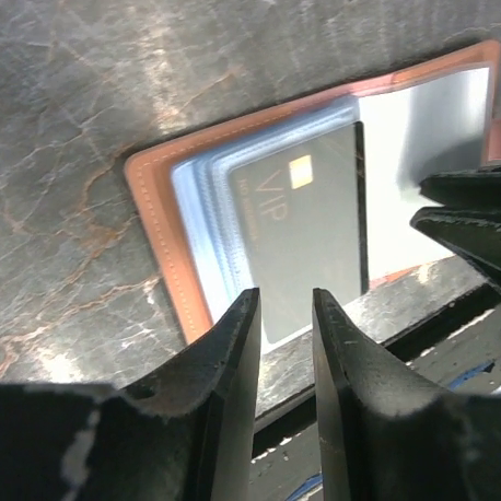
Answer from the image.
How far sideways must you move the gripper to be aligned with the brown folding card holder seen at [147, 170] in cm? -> Left: 4.2 cm
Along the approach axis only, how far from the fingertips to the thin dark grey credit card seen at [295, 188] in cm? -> 4.0 cm
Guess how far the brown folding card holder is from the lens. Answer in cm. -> 14.5 cm
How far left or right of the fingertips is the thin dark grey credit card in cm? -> Right: 0.4 cm
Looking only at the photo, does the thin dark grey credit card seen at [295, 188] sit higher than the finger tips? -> Yes
